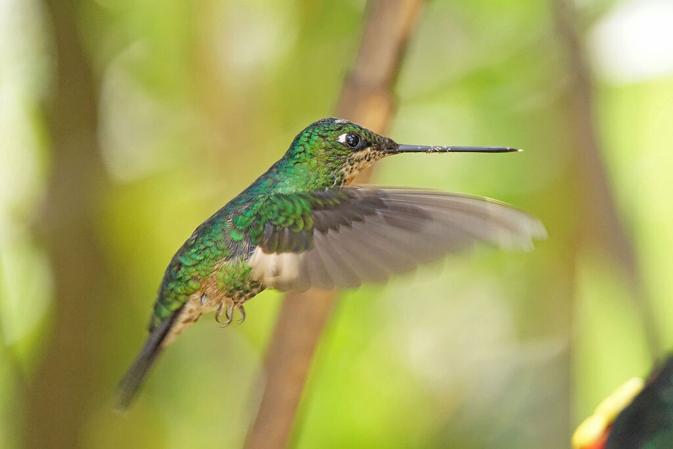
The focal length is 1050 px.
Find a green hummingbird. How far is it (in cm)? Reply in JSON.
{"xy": [319, 232], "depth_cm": 26.6}
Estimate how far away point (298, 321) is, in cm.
28.6
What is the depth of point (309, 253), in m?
0.265
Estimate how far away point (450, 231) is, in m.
0.246
